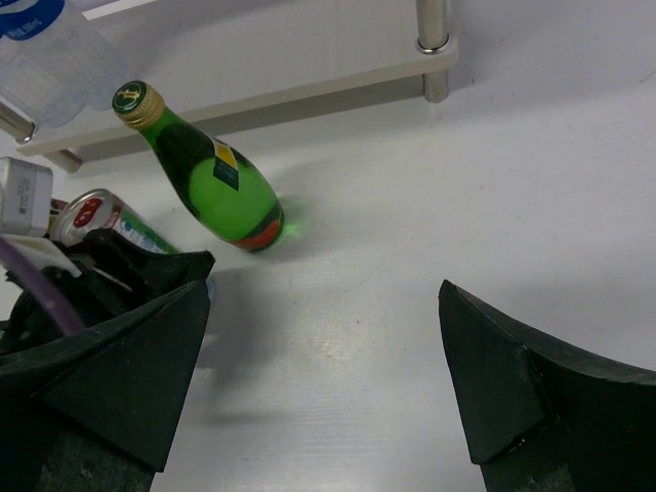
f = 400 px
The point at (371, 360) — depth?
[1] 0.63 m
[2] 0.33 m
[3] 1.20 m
2
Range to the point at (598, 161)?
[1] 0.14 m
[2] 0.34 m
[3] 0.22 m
2
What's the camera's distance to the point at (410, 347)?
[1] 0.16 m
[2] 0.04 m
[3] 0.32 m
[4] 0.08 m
3
